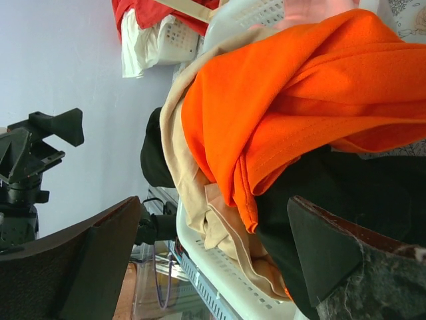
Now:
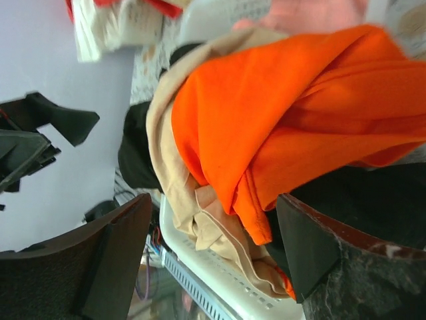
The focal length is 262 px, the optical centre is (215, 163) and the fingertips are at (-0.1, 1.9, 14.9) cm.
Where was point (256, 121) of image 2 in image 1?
[249, 107]
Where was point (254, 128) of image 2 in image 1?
[247, 114]
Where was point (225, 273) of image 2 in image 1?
[231, 272]
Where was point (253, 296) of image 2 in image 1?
[254, 296]
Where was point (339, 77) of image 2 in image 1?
[327, 61]
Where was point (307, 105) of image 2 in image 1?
[298, 90]
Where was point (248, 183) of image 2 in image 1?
[241, 168]
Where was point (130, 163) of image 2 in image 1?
[150, 161]
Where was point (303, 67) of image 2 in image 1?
[292, 54]
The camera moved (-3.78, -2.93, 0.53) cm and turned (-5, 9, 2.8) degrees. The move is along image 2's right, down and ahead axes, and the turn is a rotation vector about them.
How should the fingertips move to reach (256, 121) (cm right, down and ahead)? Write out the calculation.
Match in image 1: (249, 107)
Lens distortion: small
With the camera's turn undone = (249, 107) rotated by (5, -9, -2.8) degrees = (205, 82)
Parallax in x = 205 − 256 = -51 px
Pixels from centre = 205 − 215 = -10 px
Depth = (focal length × move right − pixels from centre × move ahead) / parallax = (262 × (-3.78) − (-10) × 0.53) / (-51) = (-990.36 − (-5.3)) / (-51) = -985.06 / (-51) = 19.3 cm
Right of the camera = (x − centre x) × depth / focal length = (256 − 215) × 19.3 / 262 = 3.0 cm
Down from the camera = (y − centre y) × depth / focal length = (121 − 163) × 19.3 / 262 = -3.1 cm
Offset = (right, down, depth) − fingertips = (3.0, -3.1, 19.3) − (-0.1, 1.9, 14.9) = (3.1, -5.0, 4.4) cm
If I closed now, would that point be between the fingertips? no
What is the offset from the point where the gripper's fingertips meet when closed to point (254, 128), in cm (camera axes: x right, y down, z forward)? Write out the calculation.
Match in image 1: (247, 114)
Lens distortion: small
With the camera's turn undone = (247, 114) rotated by (5, -9, -2.8) degrees = (203, 90)
Parallax in x = 203 − 254 = -51 px
Pixels from centre = 203 − 215 = -12 px
Depth = (focal length × move right − pixels from centre × move ahead) / parallax = (262 × (-3.78) − (-12) × 0.53) / (-51) = (-990.36 − (-6.36)) / (-51) = -984 / (-51) = 19.3 cm
Right of the camera = (x − centre x) × depth / focal length = (254 − 215) × 19.3 / 262 = 2.9 cm
Down from the camera = (y − centre y) × depth / focal length = (128 − 163) × 19.3 / 262 = -2.6 cm
Offset = (right, down, depth) − fingertips = (2.9, -2.6, 19.3) − (-0.1, 1.9, 14.9) = (3.0, -4.5, 4.4) cm
If I closed now, would that point be between the fingertips? no
